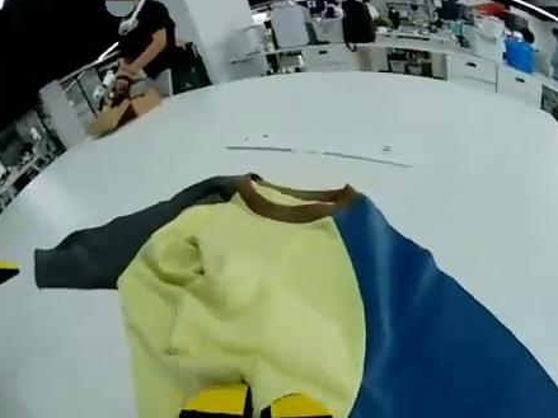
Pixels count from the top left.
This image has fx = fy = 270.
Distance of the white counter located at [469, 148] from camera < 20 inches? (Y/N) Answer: Y
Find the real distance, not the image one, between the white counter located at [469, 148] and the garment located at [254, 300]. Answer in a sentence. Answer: The straight-line distance between the white counter located at [469, 148] and the garment located at [254, 300] is 15.5 inches.
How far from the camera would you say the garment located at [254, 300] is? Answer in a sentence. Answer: From the lens, the garment located at [254, 300] is about 6.3 inches away.
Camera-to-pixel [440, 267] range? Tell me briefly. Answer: The depth of pixel [440, 267] is 7.7 inches.
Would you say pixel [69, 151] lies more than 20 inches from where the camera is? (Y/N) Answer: Y
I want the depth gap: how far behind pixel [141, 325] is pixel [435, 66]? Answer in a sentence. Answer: Pixel [435, 66] sits deeper in the scene than pixel [141, 325], by 118.5 inches.
